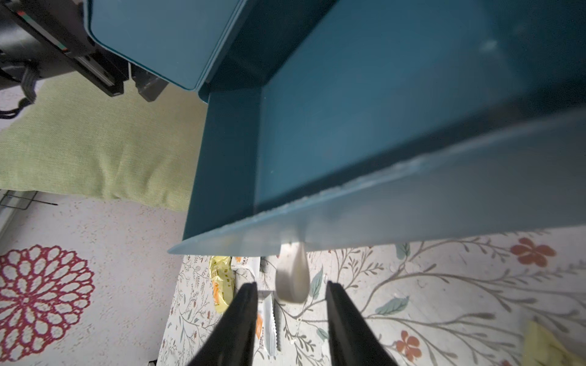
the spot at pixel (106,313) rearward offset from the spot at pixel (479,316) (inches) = 15.7
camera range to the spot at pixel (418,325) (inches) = 5.4
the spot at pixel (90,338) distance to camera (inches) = 19.3
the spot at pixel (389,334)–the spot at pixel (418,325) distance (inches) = 0.9
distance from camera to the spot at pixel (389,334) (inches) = 5.9
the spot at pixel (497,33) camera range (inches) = 3.3
